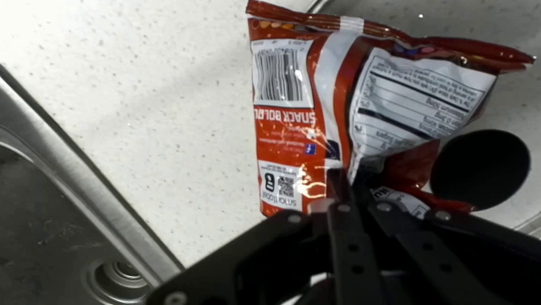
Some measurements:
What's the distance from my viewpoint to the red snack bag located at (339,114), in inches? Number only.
5.7
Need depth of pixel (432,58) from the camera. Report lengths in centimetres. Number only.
13.6
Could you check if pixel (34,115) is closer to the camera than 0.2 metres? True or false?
false
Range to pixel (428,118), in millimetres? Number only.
135
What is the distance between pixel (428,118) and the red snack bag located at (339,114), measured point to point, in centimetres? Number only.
3.4
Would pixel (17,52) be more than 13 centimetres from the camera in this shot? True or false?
true
